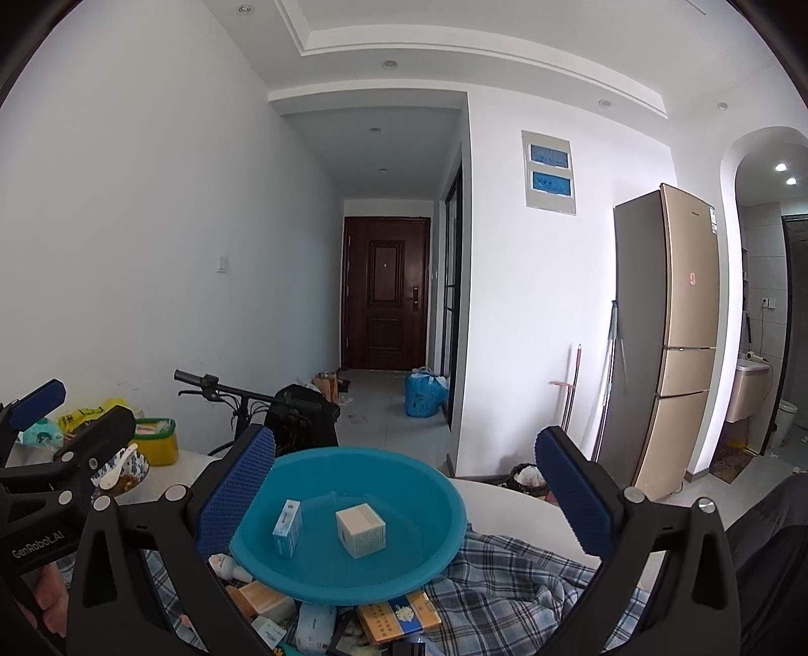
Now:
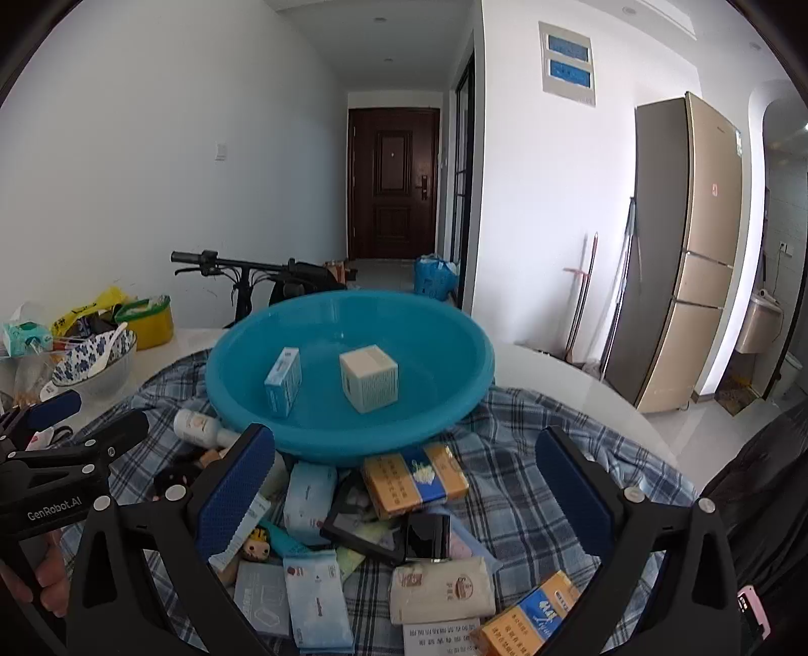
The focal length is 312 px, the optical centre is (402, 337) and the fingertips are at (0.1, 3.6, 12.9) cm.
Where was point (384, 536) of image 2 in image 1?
[374, 653]
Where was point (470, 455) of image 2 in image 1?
[444, 596]
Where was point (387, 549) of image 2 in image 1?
out of view
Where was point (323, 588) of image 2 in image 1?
out of view
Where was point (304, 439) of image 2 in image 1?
[310, 592]
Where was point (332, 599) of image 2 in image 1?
out of view
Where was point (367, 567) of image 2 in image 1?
out of view
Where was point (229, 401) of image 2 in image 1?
[244, 551]
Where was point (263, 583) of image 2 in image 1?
out of view
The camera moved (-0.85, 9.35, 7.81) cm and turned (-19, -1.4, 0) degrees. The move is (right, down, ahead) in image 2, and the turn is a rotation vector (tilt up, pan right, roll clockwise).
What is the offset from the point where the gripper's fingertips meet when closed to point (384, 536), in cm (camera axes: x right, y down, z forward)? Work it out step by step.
Match in image 1: (374, 653)
Lens distortion: too large to triangulate
Depth by eye ≈ 22.7 cm
Right of the camera ≈ -1.6 cm
Down from the camera ≈ 17.1 cm
Offset = (right, down, depth) − fingertips = (-1.6, 17.1, 22.7) − (0.1, 3.6, 12.9) = (-1.7, 13.5, 9.8) cm
Would closing now pinch that exact spot? no
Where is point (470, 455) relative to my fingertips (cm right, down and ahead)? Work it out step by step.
Match in image 1: (444, 596)
Lens distortion: too large to triangulate
Depth by eye ≈ 30.0 cm
Right of the camera ≈ 7.0 cm
Down from the camera ≈ 12.2 cm
Offset = (right, down, depth) − fingertips = (7.0, 12.2, 30.0) − (0.1, 3.6, 12.9) = (6.9, 8.6, 17.1) cm
Would closing now pinch that exact spot? no
